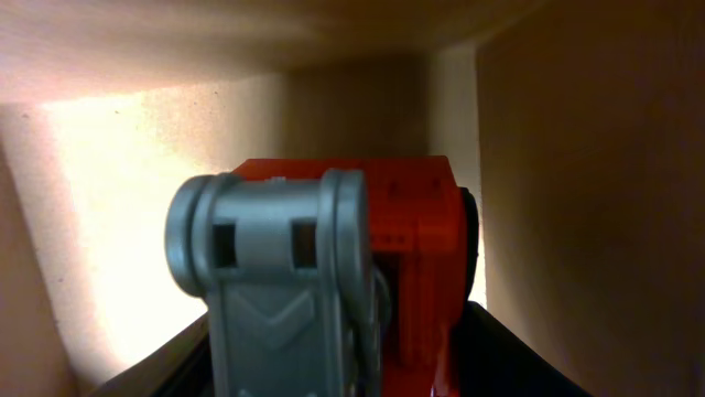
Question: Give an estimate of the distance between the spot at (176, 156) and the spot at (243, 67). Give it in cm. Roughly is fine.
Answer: Approximately 4 cm

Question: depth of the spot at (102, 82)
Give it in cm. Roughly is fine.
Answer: Approximately 12 cm

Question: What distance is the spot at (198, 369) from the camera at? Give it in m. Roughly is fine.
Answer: Approximately 0.07 m

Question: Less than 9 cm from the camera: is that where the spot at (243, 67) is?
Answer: No

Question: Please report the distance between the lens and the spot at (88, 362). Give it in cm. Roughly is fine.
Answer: Approximately 16 cm

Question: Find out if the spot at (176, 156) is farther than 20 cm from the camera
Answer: No

